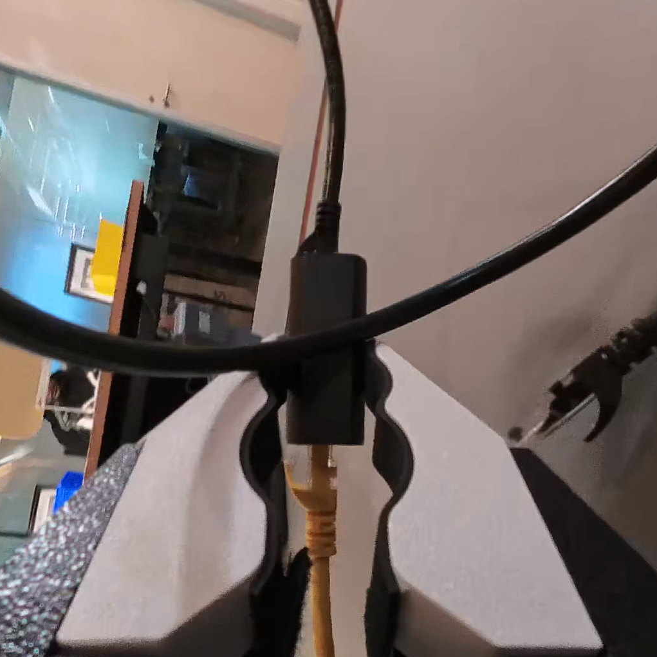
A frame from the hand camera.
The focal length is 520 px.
How far back from the lens is the bench at column 578, row 59? Tell me briefly.
About 18 cm.
I want to know how far the switch at column 325, row 354 is from the camera. Tell me briefly.
Depth: 12 cm.
Length of the straight line joining the bench at column 578, row 59 and the black lead at column 337, row 132? Tell me briefly.
approx 8 cm
Give me the range from the camera to the loose black plug at column 584, row 397. Tell me briefly.
12 cm, roughly.
Which is farther out, the point at column 467, row 349 or the black lead at column 337, row 132? Tell me briefly.
I think the point at column 467, row 349.
Tell me which of the point at column 470, row 387 and the point at column 515, row 0 sits nearer to the lens. Tell me briefly.
Pretty sure it's the point at column 470, row 387.
